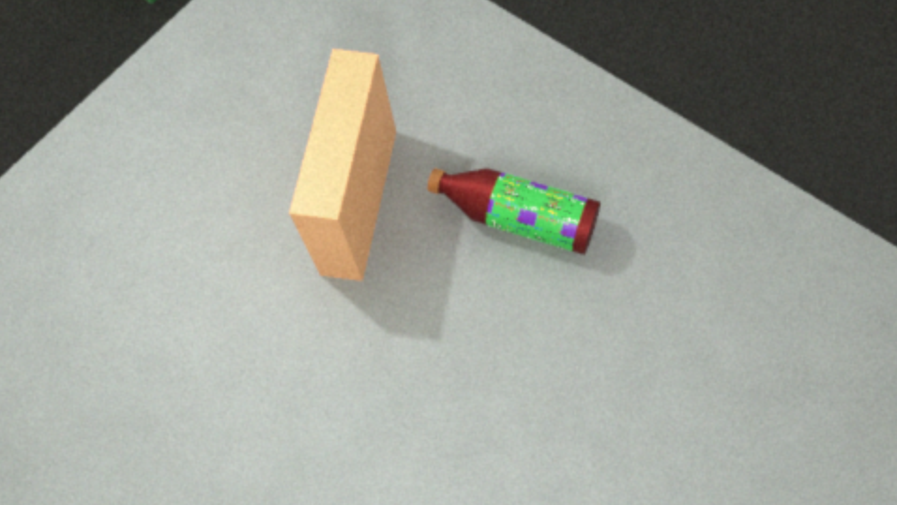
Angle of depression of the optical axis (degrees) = 65
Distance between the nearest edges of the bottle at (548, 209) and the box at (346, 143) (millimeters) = 61
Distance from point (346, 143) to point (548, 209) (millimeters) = 245
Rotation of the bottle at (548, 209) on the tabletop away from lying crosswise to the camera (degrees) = 21
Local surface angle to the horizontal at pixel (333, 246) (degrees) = 90
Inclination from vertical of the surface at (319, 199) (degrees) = 90
